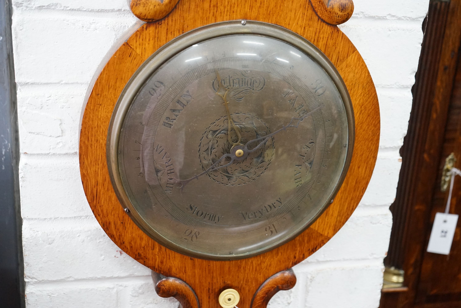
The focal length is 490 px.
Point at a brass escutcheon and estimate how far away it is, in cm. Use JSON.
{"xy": [447, 171], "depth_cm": 75.6}
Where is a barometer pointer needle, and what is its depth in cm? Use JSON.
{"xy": [246, 148], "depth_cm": 50.0}
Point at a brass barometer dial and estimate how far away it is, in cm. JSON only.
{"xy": [231, 139], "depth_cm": 50.1}
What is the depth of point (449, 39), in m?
0.70
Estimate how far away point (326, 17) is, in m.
0.51
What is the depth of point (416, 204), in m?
0.76
